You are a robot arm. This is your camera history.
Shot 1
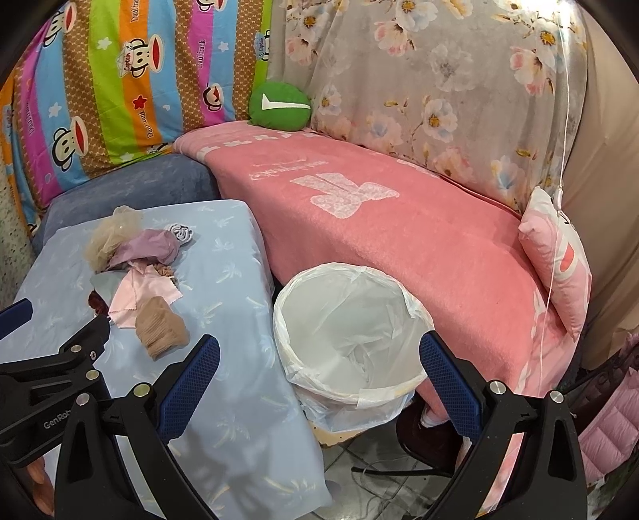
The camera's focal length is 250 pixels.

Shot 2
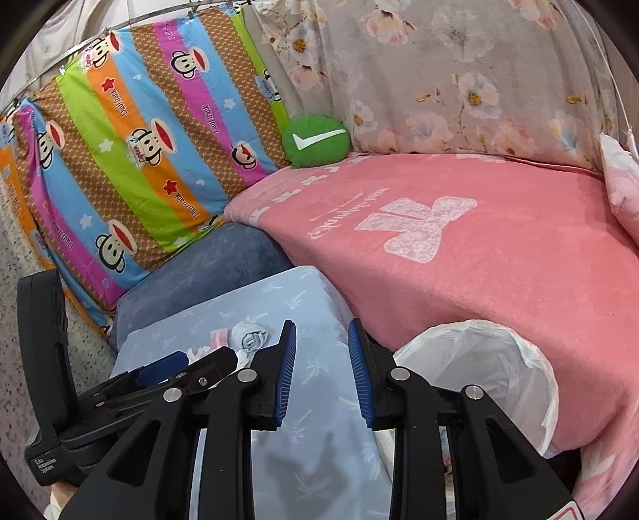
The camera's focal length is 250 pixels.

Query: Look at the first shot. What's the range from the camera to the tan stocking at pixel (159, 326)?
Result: About 10.4in from the camera.
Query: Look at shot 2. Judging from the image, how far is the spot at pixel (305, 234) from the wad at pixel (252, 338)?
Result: About 12.7in, straight-line.
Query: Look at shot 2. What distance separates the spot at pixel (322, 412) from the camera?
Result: It's 11.5in away.
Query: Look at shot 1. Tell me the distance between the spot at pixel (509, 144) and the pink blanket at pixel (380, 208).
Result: Roughly 24.0in.
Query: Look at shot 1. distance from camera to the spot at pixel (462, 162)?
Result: The camera is 30.9in from the spot at pixel (462, 162).
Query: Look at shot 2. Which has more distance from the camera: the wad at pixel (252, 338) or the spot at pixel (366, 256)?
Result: The spot at pixel (366, 256) is further away.
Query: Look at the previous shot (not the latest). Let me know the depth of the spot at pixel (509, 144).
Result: 24.0in or so.
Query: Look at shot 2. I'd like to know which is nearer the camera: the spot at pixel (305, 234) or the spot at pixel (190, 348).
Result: The spot at pixel (190, 348) is nearer.
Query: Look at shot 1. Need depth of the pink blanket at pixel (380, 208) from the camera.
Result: It's 22.8in away.
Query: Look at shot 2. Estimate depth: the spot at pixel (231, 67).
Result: Its depth is about 33.1in.
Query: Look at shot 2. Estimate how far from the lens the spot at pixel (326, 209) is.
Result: It's 27.7in away.
